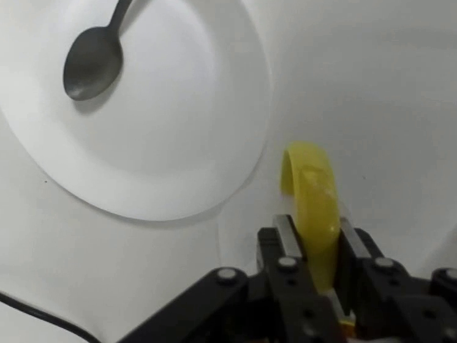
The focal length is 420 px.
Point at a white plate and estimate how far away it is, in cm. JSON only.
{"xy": [149, 149], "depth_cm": 29.2}
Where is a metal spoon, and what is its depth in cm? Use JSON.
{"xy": [94, 60], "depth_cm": 25.7}
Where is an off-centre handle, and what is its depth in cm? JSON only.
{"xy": [124, 2], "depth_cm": 23.5}
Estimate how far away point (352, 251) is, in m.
0.138
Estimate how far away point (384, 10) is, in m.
0.222
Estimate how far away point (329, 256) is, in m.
0.153
